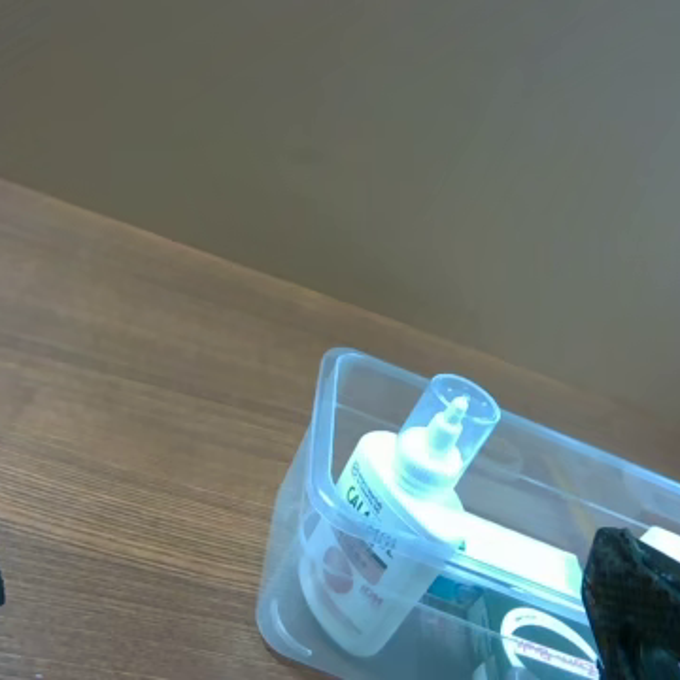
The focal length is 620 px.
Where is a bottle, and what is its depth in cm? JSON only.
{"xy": [365, 575], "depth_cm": 23.5}
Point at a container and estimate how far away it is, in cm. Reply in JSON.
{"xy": [546, 490], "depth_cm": 36.3}
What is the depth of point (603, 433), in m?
0.62
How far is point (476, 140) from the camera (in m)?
0.56
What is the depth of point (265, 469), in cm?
37.7
